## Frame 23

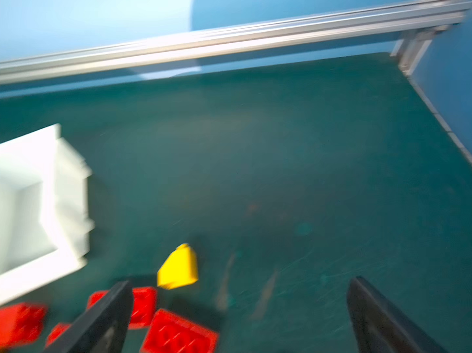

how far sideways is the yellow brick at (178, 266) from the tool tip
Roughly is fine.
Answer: 2 inches to the left.
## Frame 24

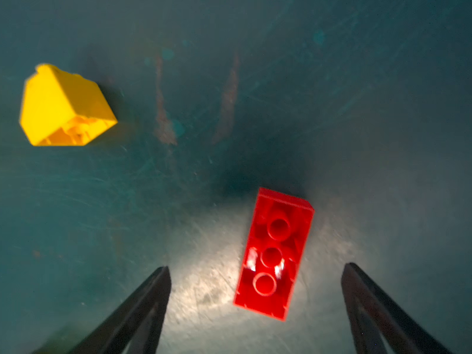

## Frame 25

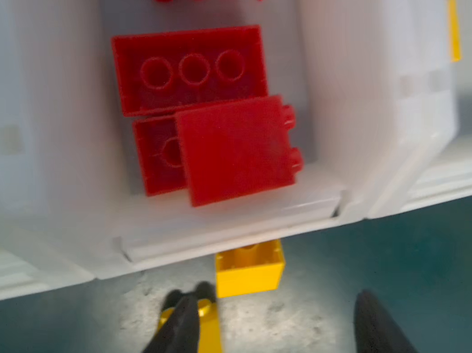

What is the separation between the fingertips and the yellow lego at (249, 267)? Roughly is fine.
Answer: Around 2 inches.
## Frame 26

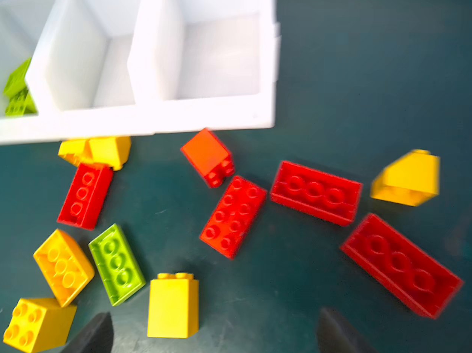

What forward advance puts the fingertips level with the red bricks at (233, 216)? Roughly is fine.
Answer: Around 5 inches.
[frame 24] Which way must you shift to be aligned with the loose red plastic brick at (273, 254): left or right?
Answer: Right.
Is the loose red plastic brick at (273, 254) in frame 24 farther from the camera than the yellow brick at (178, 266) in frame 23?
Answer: No.
